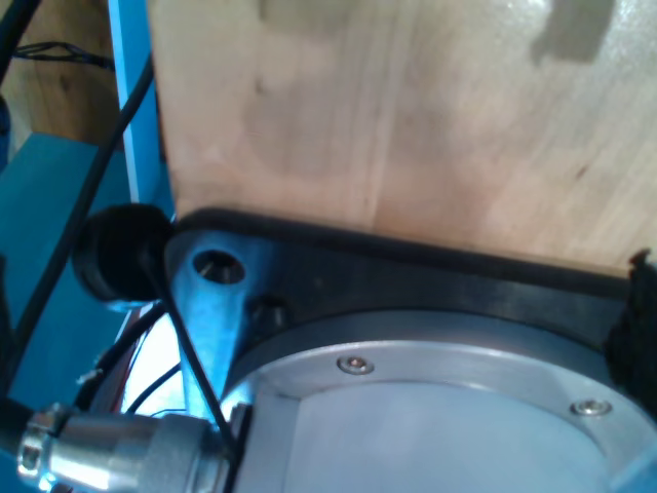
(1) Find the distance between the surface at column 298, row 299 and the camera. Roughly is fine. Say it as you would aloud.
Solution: One hundred forty-five millimetres
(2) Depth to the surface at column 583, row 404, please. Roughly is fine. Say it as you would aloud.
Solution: One hundred forty-three millimetres
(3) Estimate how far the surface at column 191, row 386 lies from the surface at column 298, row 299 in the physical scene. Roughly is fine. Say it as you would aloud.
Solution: Fifty-two millimetres
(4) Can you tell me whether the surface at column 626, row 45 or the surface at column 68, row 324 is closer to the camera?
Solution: The surface at column 626, row 45
